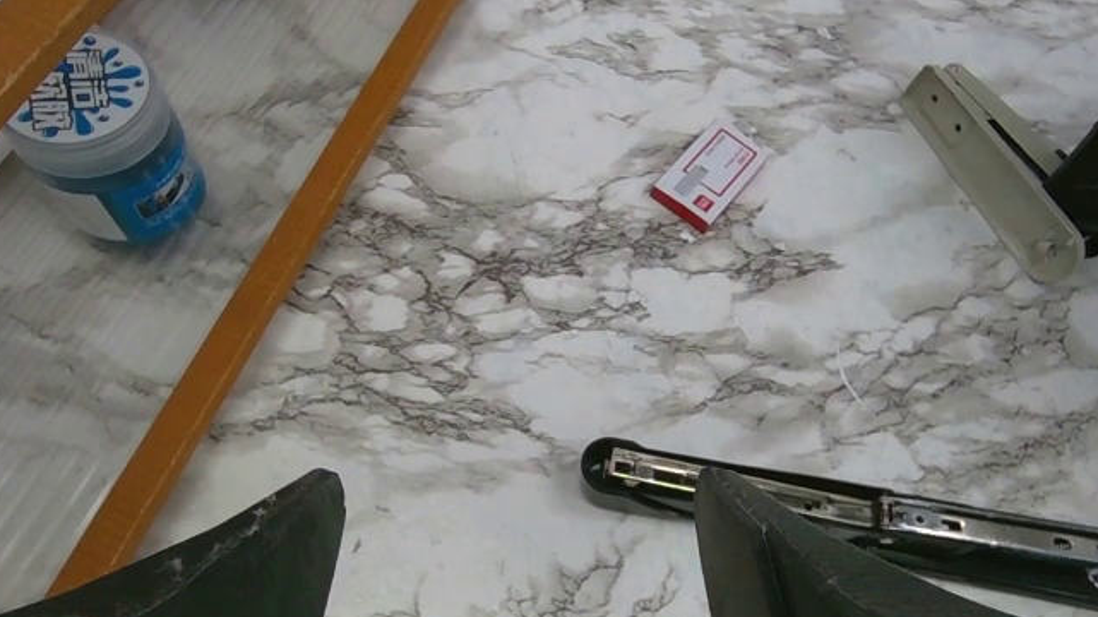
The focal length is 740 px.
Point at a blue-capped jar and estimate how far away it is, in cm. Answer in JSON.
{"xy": [95, 132], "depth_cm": 29.4}
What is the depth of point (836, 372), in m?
0.40
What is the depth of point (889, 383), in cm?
40.0
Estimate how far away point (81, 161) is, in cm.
29.8
